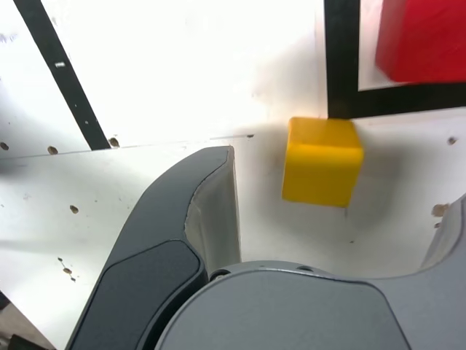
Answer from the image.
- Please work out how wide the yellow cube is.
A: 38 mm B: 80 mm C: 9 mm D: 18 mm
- A: 38 mm
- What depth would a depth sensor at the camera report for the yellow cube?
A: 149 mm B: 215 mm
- A: 149 mm
